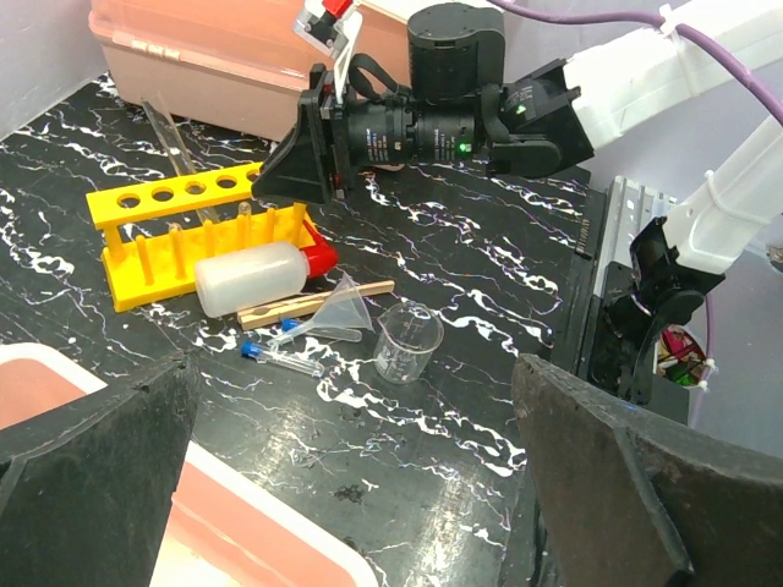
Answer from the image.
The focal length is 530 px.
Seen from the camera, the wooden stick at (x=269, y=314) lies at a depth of fifty-four centimetres.
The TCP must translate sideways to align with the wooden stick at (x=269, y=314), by nine centimetres left.
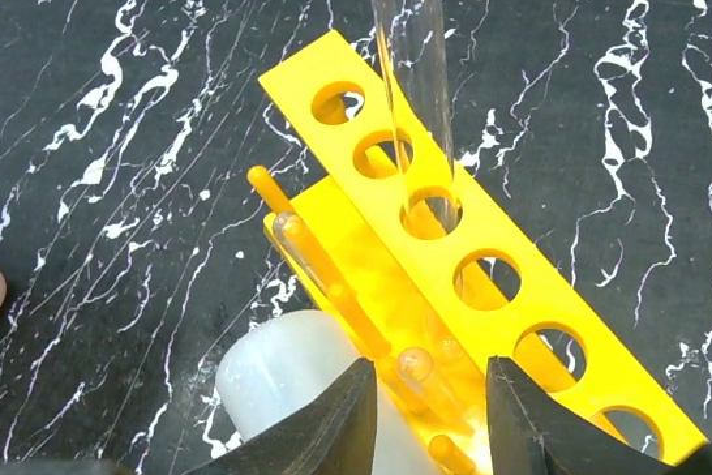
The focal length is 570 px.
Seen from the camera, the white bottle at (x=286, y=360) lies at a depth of twenty-two centimetres.
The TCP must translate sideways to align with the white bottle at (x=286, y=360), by five centimetres left.
